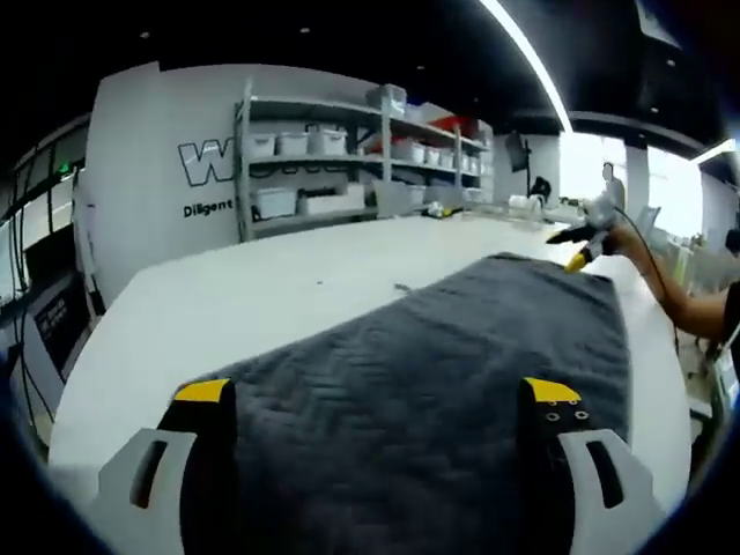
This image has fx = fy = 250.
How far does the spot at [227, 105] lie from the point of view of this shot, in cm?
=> approximately 174.6 centimetres
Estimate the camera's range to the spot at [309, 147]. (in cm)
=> approximately 211.8 centimetres
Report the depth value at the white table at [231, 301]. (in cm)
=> approximately 35.7 centimetres
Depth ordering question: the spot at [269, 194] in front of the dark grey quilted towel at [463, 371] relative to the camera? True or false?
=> false
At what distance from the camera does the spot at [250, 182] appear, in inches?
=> approximately 86.3 inches
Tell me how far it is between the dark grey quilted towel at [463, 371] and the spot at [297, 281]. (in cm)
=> approximately 33.4 centimetres
